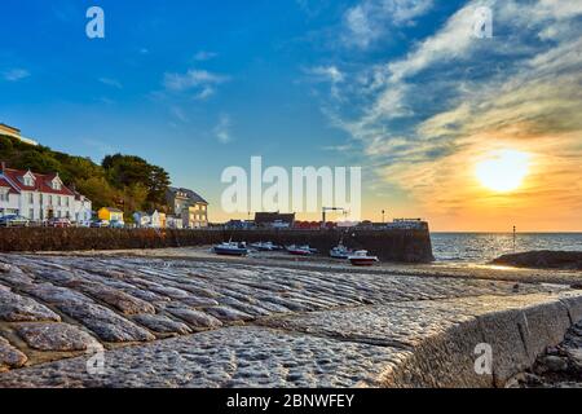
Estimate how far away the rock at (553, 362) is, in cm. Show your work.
Edge pixels: (542, 363), (567, 363)
True size ≈ 26.6 cm
Size in the image = 567 - 542 = 25 px
Focal length ≈ 460 px
Distance = focal length * true size / size in the image = 460 * 26.6 / 25 = 489.4 cm
